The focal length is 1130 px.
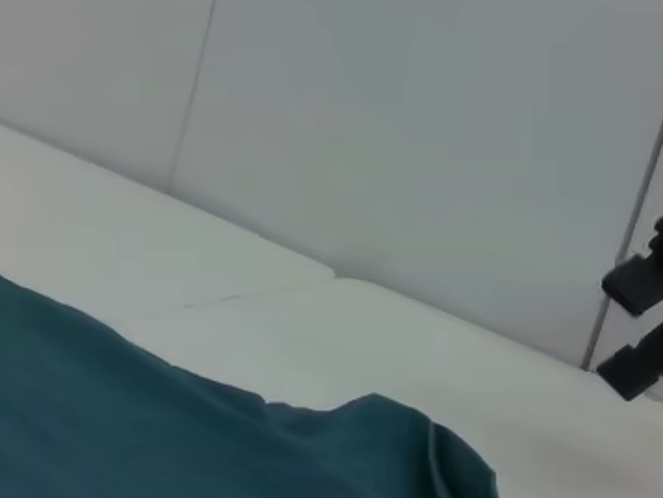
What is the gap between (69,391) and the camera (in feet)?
1.733

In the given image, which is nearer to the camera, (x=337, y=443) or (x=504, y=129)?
(x=337, y=443)

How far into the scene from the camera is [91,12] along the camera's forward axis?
1.012 m

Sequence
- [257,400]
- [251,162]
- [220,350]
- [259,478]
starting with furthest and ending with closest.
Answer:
[251,162] > [220,350] > [257,400] > [259,478]

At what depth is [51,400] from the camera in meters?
0.511

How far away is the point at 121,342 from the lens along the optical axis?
587mm

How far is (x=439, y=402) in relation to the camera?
66.4 cm

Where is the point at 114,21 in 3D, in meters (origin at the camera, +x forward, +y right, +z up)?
(1.001, -0.195, 0.205)

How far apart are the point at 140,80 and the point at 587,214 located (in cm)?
41.1

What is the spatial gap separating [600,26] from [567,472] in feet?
1.107

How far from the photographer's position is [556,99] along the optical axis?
2.696 ft

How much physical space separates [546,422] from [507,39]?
0.972ft

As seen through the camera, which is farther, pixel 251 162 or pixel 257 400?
pixel 251 162

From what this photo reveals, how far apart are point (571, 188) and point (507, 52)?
0.359 feet

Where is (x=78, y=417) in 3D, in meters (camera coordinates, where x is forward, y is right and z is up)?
(0.502, -0.113, -0.075)

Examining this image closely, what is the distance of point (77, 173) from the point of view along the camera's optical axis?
95.9cm

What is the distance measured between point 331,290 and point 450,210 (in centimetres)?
11.3

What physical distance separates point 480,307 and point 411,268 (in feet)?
0.203

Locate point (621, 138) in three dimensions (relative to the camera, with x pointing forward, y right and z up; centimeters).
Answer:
(80.3, 20.0, 7.7)

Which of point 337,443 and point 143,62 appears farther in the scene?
point 143,62

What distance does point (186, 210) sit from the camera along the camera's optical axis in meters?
0.950

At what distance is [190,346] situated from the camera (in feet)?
2.082

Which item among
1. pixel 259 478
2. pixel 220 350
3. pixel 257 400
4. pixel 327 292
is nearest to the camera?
pixel 259 478
